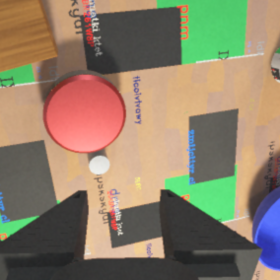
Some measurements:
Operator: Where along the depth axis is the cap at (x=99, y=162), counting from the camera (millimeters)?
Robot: Approx. 330 mm
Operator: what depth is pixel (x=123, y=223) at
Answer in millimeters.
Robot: Approx. 405 mm
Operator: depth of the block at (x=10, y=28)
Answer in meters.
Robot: Approx. 0.229 m
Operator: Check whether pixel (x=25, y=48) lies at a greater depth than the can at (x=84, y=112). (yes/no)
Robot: No
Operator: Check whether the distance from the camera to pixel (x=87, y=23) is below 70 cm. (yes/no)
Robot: Yes
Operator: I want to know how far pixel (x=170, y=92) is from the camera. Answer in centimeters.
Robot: Approx. 34.8 cm
